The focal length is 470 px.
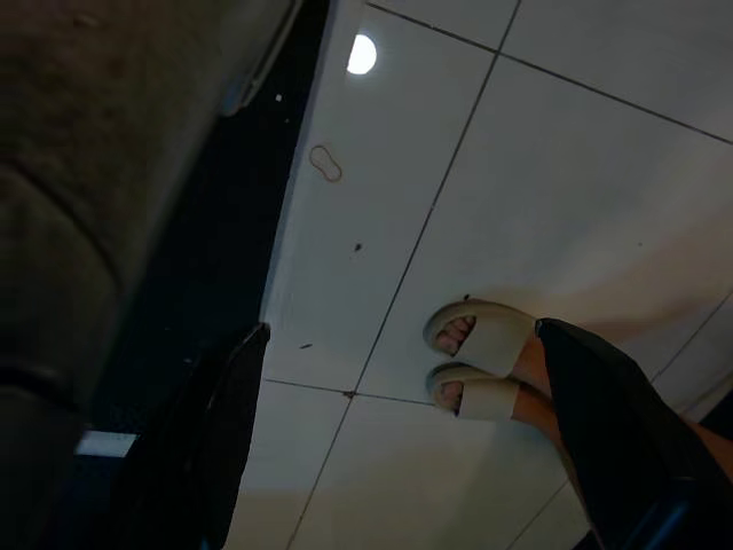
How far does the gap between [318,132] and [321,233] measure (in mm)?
138

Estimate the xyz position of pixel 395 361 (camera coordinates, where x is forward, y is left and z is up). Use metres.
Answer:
(0.775, -0.049, -0.155)

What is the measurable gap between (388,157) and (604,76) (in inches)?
10.85

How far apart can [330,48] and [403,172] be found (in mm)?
172

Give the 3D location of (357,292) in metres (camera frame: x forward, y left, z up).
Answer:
(0.694, 0.013, -0.036)

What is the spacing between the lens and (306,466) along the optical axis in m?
0.911

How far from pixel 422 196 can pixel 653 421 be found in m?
0.560

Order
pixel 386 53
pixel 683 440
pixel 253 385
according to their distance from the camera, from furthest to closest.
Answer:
pixel 386 53 > pixel 253 385 > pixel 683 440

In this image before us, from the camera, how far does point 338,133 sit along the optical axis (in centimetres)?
55.9

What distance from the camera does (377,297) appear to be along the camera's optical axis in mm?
703

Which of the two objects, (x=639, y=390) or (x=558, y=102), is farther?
(x=558, y=102)

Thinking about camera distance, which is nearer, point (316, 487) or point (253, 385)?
point (253, 385)

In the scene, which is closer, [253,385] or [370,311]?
[253,385]

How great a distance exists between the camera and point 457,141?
585mm

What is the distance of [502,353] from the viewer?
30.07 inches

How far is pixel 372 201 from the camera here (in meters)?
0.616

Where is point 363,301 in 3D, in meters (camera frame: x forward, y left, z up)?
(0.705, 0.004, -0.050)

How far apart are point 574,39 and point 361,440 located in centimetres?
74.0

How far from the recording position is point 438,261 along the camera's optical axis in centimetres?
68.0

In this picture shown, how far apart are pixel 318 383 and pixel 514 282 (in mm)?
360

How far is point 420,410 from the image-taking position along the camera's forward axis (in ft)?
2.887

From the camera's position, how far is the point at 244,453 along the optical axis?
0.101 metres

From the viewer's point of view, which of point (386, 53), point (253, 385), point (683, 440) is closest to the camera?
point (683, 440)
